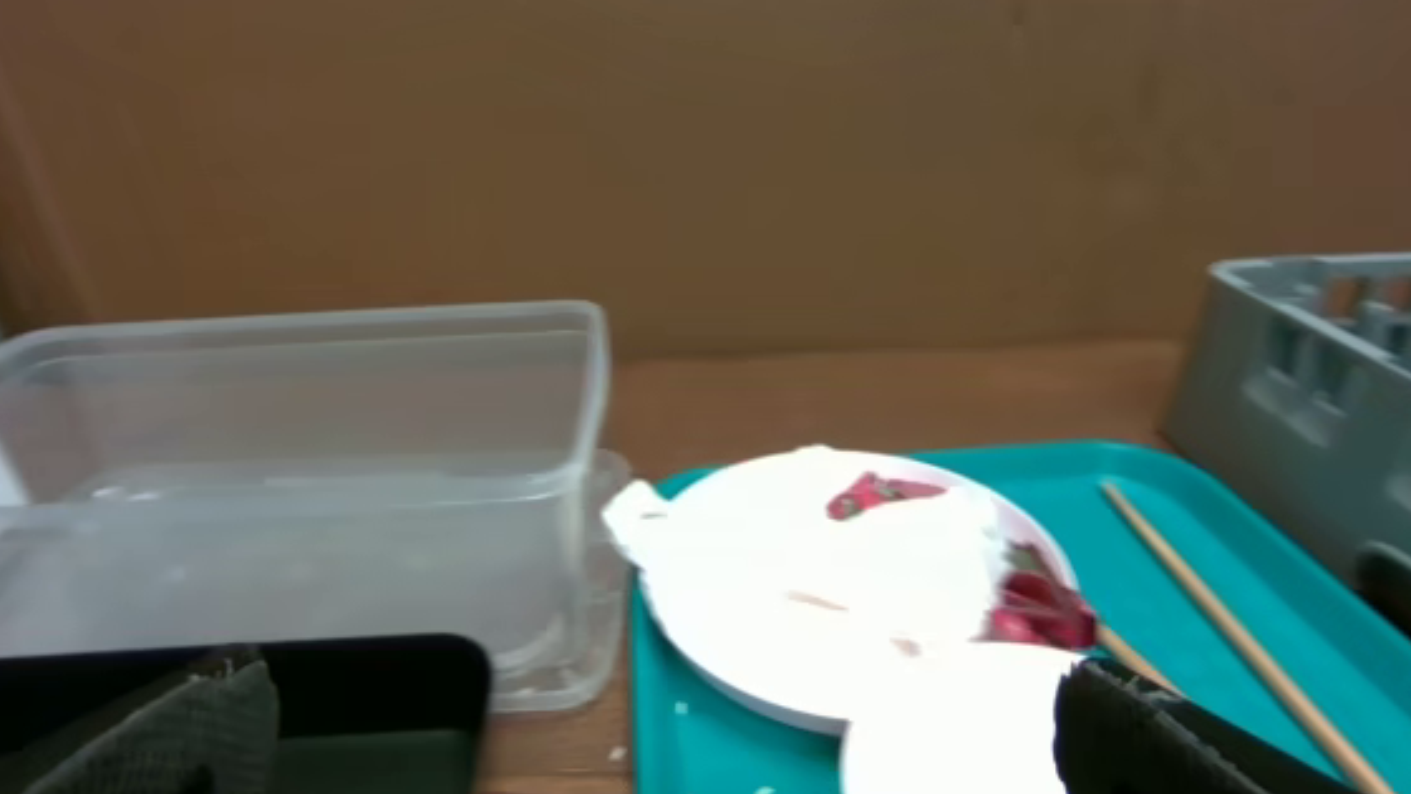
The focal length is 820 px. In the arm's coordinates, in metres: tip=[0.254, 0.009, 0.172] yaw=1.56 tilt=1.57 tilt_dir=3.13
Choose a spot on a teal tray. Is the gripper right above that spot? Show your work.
Teal tray: pixel (736, 772)
Spot straight below the gripper: below the image
Error right in the image ≈ 0.021 m
Error up in the image ≈ 0.134 m
Image right, in the arm's axes = (cos(yaw), sin(yaw)) = (cos(1.56), sin(1.56)) = (0.011, 1.000)
Image up, in the arm's axes = (-sin(yaw), cos(yaw)) = (-1.000, 0.011)
Move = error right × image right + error up × image up = 0.021 × (0.011, 1.000) + 0.134 × (-1.000, 0.011) = (-0.134, 0.022) m
Target = tip + move = (0.254, 0.009) + (-0.134, 0.022) = (0.120, 0.031) m
Distance to move = √((-0.134)² + 0.022²) = 0.136 m
Lined up (within 0.02 m)? 0.136 ≥ 0.02, so no
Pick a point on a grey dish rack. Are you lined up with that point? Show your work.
Grey dish rack: pixel (1319, 412)
Spot straight below the gripper: below the image
Error right in the image ≈ 0.304 m
Error up in the image ≈ 0.270 m
Image right, in the arm's axes = (cos(yaw), sin(yaw)) = (cos(1.56), sin(1.56)) = (0.011, 1.000)
Image up, in the arm's axes = (-sin(yaw), cos(yaw)) = (-1.000, 0.011)
Move = error right × image right + error up × image up = 0.304 × (0.011, 1.000) + 0.270 × (-1.000, 0.011) = (-0.267, 0.307) m
Target = tip + move = (0.254, 0.009) + (-0.267, 0.307) = (-0.013, 0.316) m
Distance to move = √((-0.267)² + 0.307²) = 0.407 m
Lined up (within 0.02 m)? 0.407 ≥ 0.02, so no
